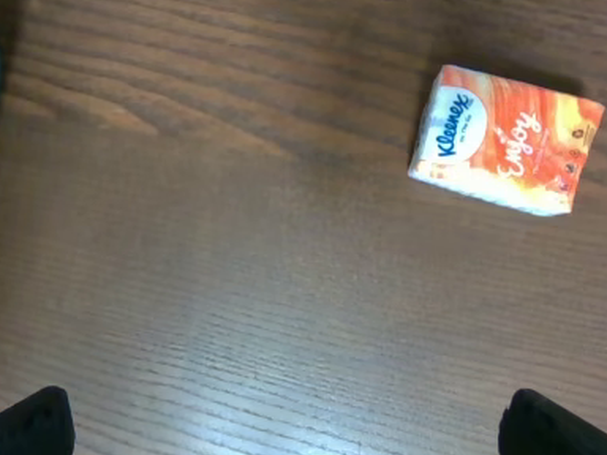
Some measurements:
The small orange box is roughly 7.3 cm across.
